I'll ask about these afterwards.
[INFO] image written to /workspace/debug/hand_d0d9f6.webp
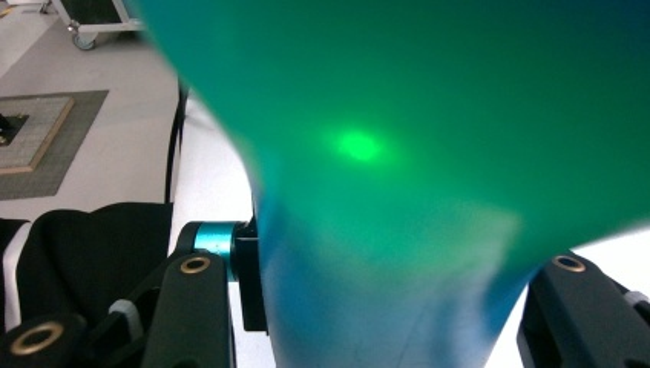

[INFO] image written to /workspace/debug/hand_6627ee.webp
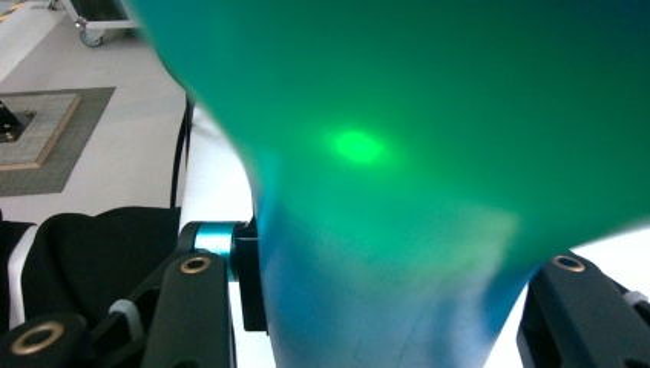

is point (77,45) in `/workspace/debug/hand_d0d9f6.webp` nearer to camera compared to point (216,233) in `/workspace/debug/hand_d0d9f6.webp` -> No.
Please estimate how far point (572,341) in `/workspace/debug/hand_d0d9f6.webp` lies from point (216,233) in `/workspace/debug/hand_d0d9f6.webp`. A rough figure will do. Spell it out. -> Seventy-five millimetres.
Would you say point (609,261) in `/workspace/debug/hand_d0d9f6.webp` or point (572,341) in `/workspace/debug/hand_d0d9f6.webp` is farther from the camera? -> Point (609,261) in `/workspace/debug/hand_d0d9f6.webp`.
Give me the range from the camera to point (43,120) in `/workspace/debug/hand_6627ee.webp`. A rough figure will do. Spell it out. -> One thousand two hundred ninety-two millimetres.
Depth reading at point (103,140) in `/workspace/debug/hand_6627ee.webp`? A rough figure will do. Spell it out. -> One thousand two hundred forty-six millimetres.
